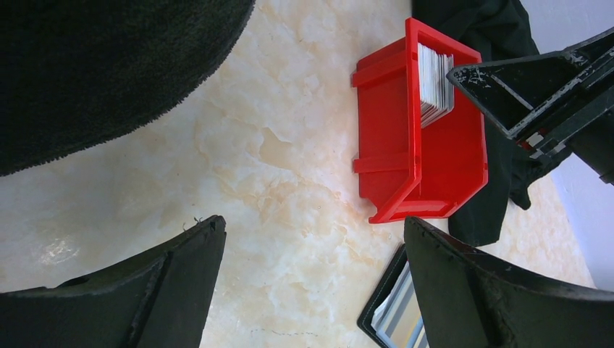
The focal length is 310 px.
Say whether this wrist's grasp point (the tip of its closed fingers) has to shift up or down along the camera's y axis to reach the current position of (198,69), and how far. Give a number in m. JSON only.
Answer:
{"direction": "up", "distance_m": 0.056}

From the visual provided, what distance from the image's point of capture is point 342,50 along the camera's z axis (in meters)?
0.32

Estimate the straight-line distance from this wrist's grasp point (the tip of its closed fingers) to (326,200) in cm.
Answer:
15.3

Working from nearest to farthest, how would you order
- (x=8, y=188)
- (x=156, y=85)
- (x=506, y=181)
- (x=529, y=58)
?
1. (x=156, y=85)
2. (x=8, y=188)
3. (x=529, y=58)
4. (x=506, y=181)

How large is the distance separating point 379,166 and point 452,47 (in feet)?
0.45

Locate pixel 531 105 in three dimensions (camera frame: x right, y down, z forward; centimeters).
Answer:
(16.1, -5.0, 22.8)

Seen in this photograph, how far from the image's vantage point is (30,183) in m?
0.18

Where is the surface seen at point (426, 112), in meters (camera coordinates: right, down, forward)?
(0.111, -0.060, 0.302)

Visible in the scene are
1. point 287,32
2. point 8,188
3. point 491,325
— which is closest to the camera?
point 491,325

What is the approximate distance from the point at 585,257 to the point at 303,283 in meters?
0.77

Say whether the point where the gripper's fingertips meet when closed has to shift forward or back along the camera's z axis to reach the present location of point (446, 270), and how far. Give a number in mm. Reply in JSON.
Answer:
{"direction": "back", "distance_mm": 63}

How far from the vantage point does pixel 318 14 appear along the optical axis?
0.31 metres

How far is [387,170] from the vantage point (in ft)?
0.93

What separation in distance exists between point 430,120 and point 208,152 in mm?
231

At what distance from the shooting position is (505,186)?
1.424 ft

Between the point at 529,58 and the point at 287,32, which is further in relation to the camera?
the point at 287,32

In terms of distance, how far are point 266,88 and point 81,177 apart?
15.0 cm

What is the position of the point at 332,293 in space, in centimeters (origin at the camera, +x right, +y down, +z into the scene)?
(2.0, 11.5, 30.0)

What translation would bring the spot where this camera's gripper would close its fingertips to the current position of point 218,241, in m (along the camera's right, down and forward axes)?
(-0.035, 0.006, -0.033)

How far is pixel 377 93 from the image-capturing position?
0.30 meters

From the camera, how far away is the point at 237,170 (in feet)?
0.82

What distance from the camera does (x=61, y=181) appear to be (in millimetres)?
187

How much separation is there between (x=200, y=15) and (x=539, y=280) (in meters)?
0.10

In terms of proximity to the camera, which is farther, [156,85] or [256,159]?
[256,159]

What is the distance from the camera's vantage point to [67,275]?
0.614 ft

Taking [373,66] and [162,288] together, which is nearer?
[162,288]

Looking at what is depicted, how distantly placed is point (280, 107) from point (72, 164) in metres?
0.16
